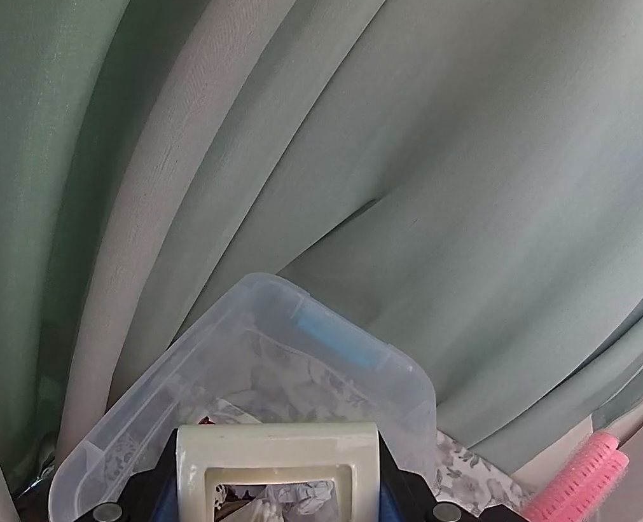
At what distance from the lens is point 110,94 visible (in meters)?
0.20

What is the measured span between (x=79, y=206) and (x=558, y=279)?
495 millimetres

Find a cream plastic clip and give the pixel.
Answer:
(274, 473)

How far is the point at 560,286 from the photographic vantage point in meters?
0.41

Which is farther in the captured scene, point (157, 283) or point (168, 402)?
point (157, 283)

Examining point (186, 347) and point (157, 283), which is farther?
point (157, 283)

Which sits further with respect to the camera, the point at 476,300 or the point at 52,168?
the point at 476,300

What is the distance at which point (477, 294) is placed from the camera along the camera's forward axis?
438 millimetres

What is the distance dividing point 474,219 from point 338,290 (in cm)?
18.7

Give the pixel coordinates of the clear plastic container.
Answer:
[159,391]

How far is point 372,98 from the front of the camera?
0.36 metres

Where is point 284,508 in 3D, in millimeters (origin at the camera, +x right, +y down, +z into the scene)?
(-28, 217, 295)

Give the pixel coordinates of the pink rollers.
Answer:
(574,486)

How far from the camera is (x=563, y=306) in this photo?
1.357ft

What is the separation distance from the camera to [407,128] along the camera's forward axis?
0.39 metres

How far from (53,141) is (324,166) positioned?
259 millimetres

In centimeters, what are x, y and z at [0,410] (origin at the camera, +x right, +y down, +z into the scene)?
(-31.5, 13.2, 26.7)

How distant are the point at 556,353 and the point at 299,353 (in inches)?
13.07

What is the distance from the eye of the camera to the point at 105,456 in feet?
0.49

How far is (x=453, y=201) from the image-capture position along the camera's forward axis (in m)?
0.39
